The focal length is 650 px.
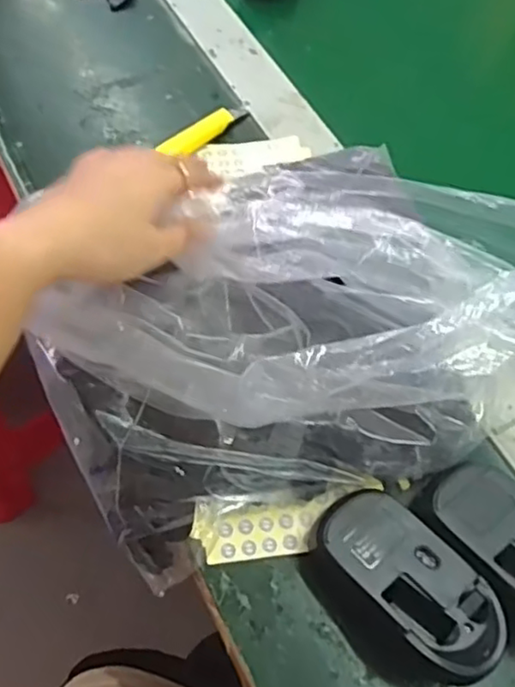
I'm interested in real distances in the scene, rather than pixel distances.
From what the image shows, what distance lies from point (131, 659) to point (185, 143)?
40.9cm

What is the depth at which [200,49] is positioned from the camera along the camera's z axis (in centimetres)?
57.1

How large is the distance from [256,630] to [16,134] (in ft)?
1.316

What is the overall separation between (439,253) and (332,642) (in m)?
0.211

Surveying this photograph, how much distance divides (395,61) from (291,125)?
34.47 inches

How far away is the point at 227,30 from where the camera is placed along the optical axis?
23.06 inches

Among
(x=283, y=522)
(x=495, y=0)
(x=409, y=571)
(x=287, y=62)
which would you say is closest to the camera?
(x=409, y=571)

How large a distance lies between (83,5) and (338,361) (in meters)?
0.463

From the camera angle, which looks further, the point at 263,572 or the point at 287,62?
the point at 287,62

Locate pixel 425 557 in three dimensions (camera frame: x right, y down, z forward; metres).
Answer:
(0.084, 0.109, 0.337)

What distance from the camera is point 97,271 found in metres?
0.337

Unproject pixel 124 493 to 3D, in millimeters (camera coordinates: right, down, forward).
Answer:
(-73, 82, 351)

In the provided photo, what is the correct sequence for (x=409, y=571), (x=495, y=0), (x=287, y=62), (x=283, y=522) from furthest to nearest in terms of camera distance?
1. (x=287, y=62)
2. (x=495, y=0)
3. (x=283, y=522)
4. (x=409, y=571)

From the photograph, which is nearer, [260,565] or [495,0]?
[260,565]

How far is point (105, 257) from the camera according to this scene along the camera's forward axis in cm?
33.6

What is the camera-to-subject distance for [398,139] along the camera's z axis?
4.431 feet

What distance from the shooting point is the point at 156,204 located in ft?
1.132

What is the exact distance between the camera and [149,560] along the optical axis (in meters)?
0.363

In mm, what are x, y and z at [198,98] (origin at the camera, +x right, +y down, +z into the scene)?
(-51, -205, 547)

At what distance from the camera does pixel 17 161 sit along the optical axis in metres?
0.492

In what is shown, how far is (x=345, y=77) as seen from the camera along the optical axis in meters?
1.339

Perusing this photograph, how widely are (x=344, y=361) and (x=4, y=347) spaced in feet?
0.555
